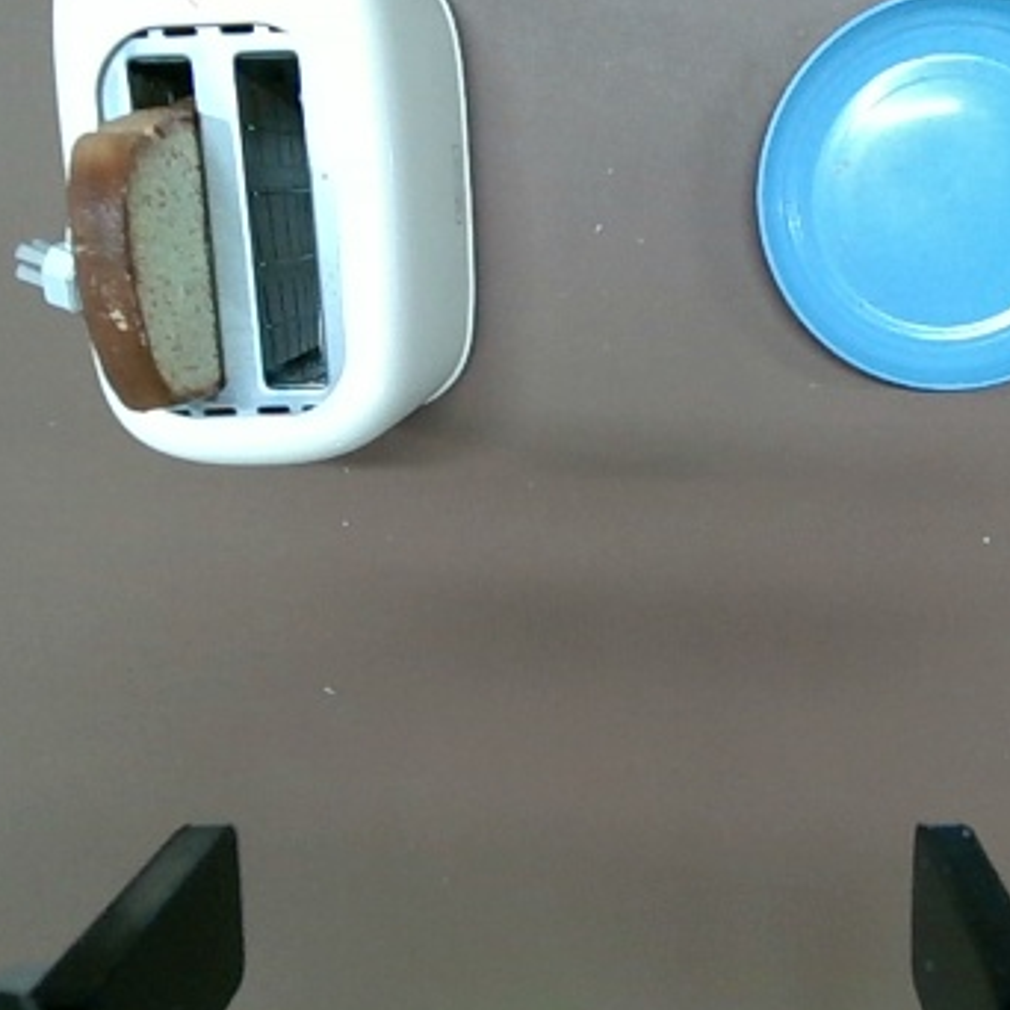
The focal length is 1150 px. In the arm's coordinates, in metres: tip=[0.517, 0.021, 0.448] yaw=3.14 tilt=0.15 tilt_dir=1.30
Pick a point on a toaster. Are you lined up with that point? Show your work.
Toaster: pixel (240, 4)
Going straight down, the gripper lands at: (666, 338)
Offset right in the picture ≈ -0.151 m
Offset up in the picture ≈ 0.154 m
Picture right, in the arm's axes = (cos(yaw), sin(yaw)) = (cos(3.14), sin(3.14)) = (-1.000, 0.002)
Picture up, in the arm's axes = (-sin(yaw), cos(yaw)) = (-0.002, -1.000)
Move = offset right × picture right + offset up × picture up = -0.151 × (-1.000, 0.002) + 0.154 × (-0.002, -1.000) = (0.151, -0.154) m
New position = tip + move = (0.517, 0.021) + (0.151, -0.154) = (0.668, -0.133) m
Distance to move = √(0.151² + (-0.154)²) = 0.216 m
Lined up (within 0.02 m)? 0.216 ≥ 0.02, so no
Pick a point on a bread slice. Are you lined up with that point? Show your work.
Bread slice: pixel (134, 181)
Going straight down, the gripper lands at: (666, 338)
Offset right in the picture ≈ -0.171 m
Offset up in the picture ≈ 0.092 m
Picture right, in the arm's axes = (cos(yaw), sin(yaw)) = (cos(3.14), sin(3.14)) = (-1.000, 0.002)
Picture up, in the arm's axes = (-sin(yaw), cos(yaw)) = (-0.002, -1.000)
Move = offset right × picture right + offset up × picture up = -0.171 × (-1.000, 0.002) + 0.092 × (-0.002, -1.000) = (0.171, -0.092) m
New position = tip + move = (0.517, 0.021) + (0.171, -0.092) = (0.688, -0.071) m
Distance to move = √(0.171² + (-0.092)²) = 0.194 m
Lined up (within 0.02 m)? 0.194 ≥ 0.02, so no
